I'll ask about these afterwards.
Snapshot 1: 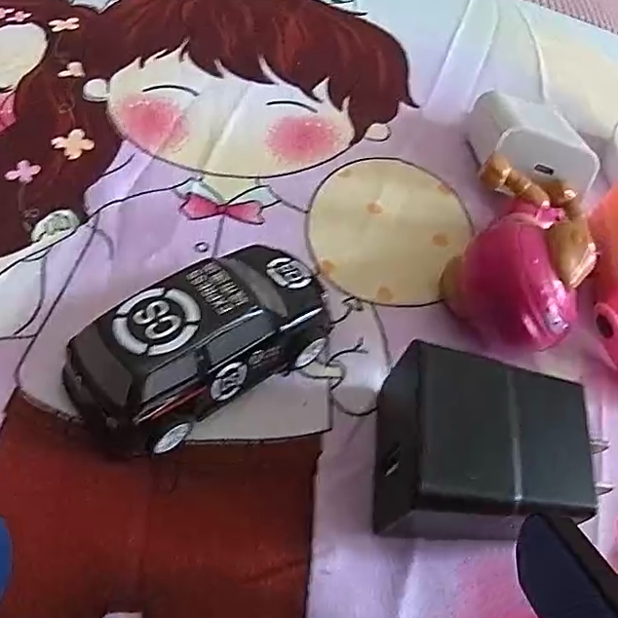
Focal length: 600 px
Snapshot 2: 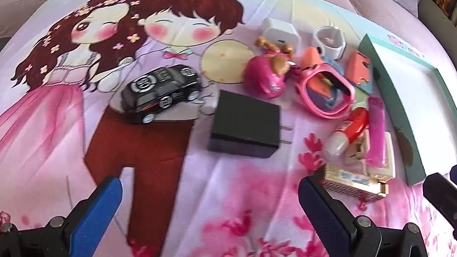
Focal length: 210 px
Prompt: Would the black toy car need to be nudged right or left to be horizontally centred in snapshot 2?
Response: right

